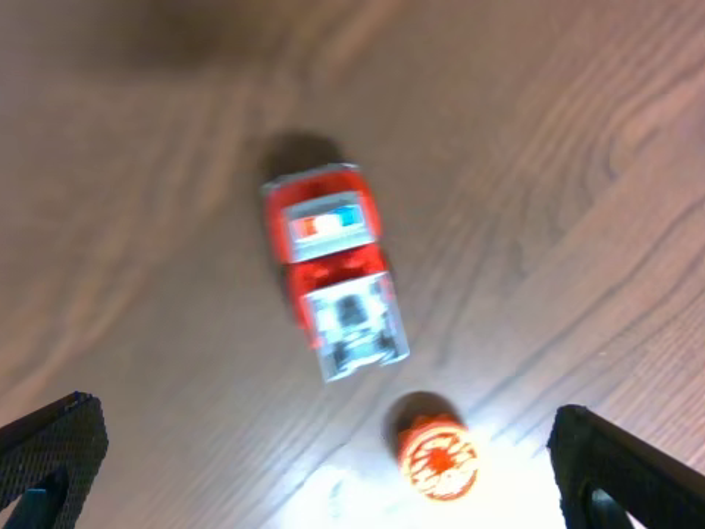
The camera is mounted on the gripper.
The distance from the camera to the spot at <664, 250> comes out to 31.7cm.
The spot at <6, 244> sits 27.8cm from the camera.
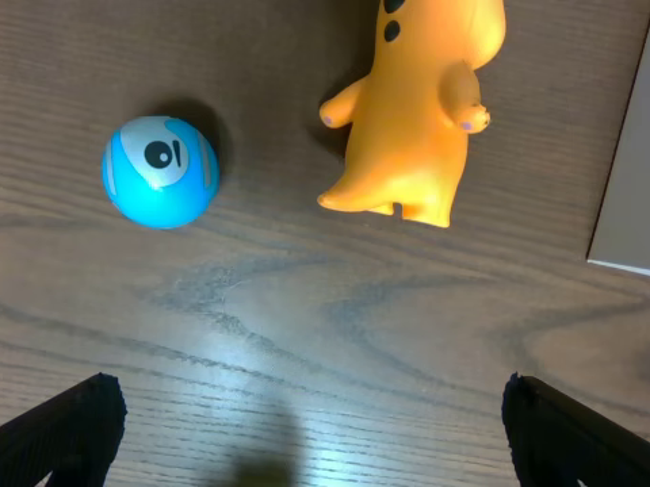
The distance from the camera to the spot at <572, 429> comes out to 7.0cm.
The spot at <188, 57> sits 25.8cm from the camera.
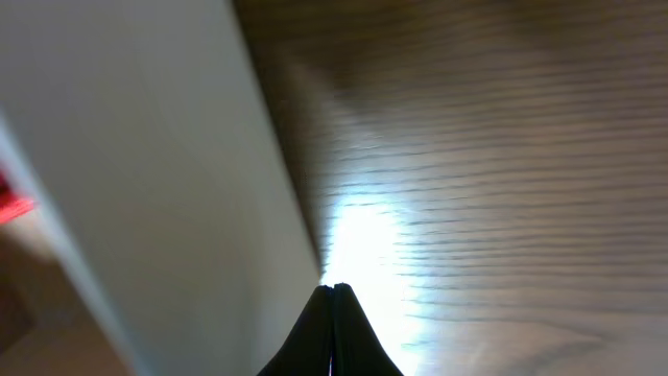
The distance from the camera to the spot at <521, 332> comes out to 17.0cm.
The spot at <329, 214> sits 15.7cm from the camera.
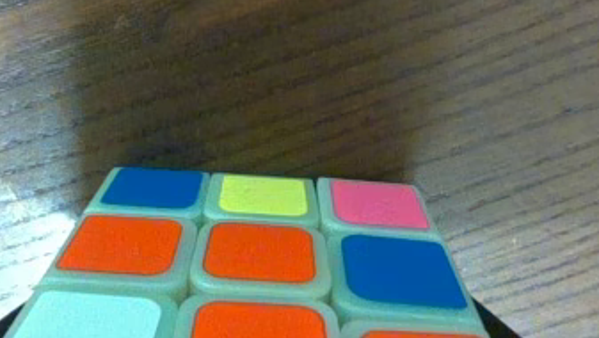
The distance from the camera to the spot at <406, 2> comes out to 9.8cm.
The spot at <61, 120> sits 10.1cm from the camera.
